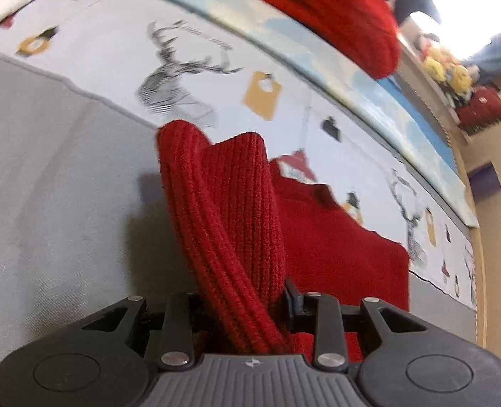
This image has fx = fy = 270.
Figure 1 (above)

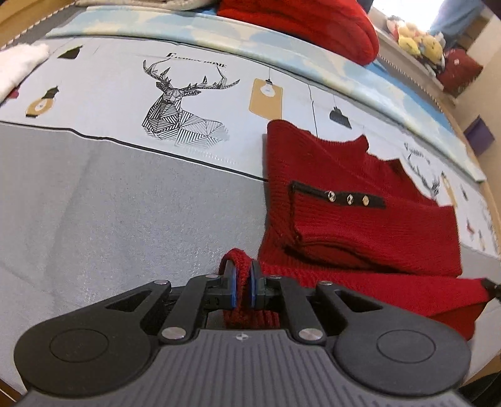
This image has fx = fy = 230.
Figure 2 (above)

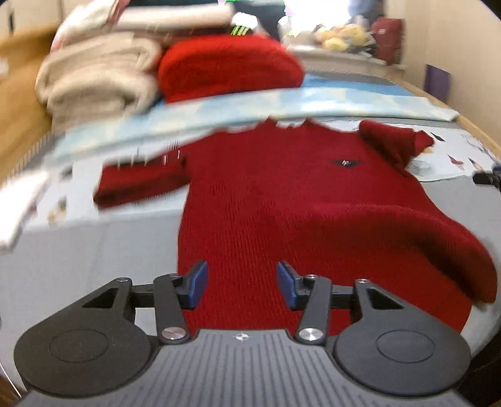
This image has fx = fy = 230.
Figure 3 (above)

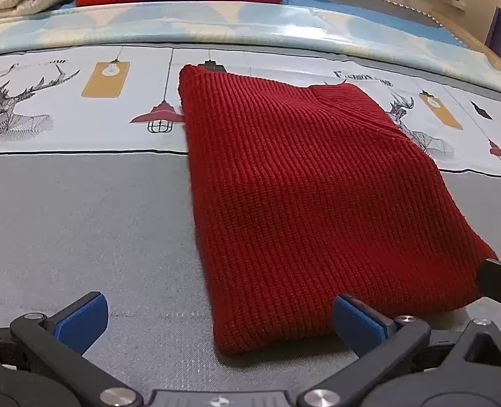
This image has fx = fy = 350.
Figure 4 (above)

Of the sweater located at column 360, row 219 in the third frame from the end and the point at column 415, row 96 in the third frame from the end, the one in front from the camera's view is the sweater located at column 360, row 219 in the third frame from the end.
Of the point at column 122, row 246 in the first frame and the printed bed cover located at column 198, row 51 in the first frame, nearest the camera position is the point at column 122, row 246 in the first frame.
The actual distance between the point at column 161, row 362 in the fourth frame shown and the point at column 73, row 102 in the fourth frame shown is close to 39 cm.
